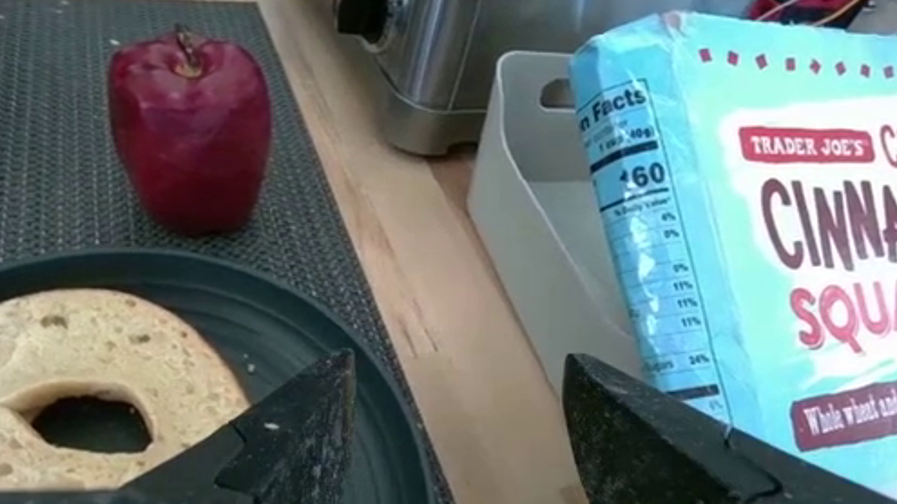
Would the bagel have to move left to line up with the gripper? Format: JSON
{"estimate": false}
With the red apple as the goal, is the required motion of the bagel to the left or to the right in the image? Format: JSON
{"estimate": "right"}
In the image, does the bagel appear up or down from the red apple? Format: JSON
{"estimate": "down"}
